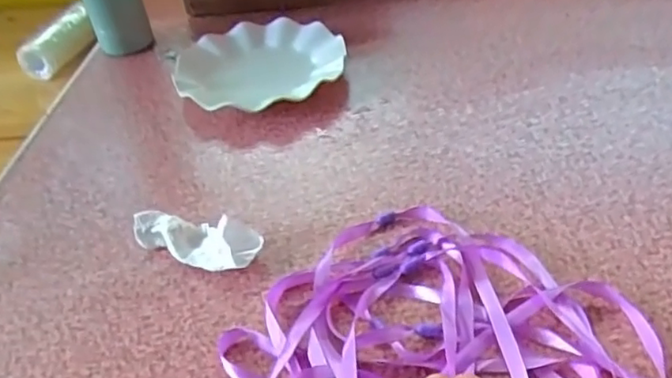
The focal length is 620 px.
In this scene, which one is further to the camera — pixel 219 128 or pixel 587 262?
pixel 219 128

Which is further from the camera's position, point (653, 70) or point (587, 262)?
point (653, 70)

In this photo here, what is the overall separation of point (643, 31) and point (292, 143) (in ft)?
1.328

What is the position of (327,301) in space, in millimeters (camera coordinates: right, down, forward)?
(-6, 77, 420)

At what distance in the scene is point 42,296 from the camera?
46.0 centimetres

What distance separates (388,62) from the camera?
671mm

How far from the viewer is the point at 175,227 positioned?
476 mm

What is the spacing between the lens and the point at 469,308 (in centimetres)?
40.6

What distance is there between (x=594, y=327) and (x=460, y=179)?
0.548 ft

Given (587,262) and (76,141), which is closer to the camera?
(587,262)

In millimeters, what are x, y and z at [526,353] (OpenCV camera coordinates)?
(117, 101, 381)

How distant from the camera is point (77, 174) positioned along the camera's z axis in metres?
0.571

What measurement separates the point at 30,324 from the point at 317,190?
239 mm

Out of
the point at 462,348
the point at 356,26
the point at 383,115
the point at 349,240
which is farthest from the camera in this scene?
the point at 356,26

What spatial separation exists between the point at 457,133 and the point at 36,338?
1.245 ft

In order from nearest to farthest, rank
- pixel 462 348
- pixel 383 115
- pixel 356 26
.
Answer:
pixel 462 348, pixel 383 115, pixel 356 26

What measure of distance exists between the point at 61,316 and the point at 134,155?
7.43 inches

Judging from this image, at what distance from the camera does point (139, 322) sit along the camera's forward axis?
43.4 cm

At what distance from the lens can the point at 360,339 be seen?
39.8 centimetres

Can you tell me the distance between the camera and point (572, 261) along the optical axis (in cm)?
43.6

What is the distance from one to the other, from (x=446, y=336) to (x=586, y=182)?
0.201 metres

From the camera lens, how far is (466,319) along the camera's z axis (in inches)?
15.73

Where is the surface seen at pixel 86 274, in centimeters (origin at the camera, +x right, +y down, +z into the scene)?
(-19.1, 6.5, 47.3)
